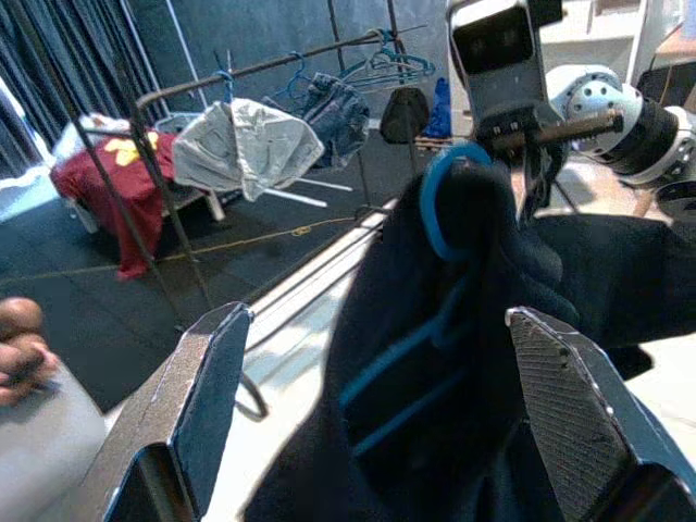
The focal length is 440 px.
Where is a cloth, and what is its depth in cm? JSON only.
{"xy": [247, 146], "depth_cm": 108.2}
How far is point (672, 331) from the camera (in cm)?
33.0
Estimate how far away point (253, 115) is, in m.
1.100
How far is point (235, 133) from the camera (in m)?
1.085
